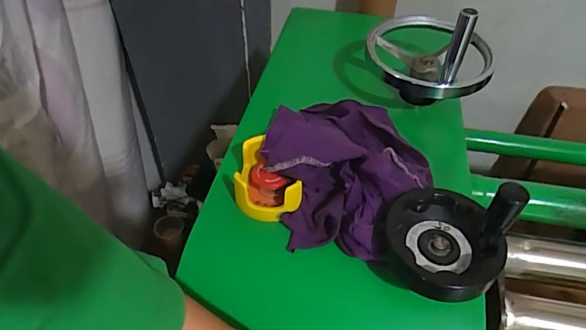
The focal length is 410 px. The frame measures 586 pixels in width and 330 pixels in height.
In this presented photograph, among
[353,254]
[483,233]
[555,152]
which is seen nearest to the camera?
[483,233]

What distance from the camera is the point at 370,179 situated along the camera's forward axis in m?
0.36

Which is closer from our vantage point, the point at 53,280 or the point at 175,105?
the point at 53,280

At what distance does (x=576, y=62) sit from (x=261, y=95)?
3.093 ft

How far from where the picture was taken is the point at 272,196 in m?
0.41

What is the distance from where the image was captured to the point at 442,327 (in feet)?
1.24

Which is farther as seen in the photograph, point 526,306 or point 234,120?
point 234,120

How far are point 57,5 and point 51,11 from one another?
0.04 m

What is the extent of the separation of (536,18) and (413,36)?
2.086 feet

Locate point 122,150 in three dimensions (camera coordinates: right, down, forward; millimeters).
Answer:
(-458, -39, 1120)

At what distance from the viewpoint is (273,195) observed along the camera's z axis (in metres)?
0.41

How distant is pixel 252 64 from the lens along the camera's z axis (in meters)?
1.02

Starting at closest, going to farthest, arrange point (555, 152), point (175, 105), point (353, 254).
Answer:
point (353, 254), point (555, 152), point (175, 105)

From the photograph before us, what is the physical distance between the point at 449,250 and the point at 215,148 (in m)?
0.86

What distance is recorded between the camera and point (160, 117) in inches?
44.78

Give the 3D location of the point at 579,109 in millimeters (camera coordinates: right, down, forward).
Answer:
(753, -145, 1070)

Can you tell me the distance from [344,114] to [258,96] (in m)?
0.57

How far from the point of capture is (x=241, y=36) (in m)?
0.92

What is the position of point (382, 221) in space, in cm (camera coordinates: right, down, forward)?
(7.8, 5.0, 35.8)

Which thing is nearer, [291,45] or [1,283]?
[1,283]

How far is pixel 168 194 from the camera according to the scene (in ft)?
3.62

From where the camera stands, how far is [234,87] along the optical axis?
3.317 feet

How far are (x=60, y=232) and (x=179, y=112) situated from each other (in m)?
0.91
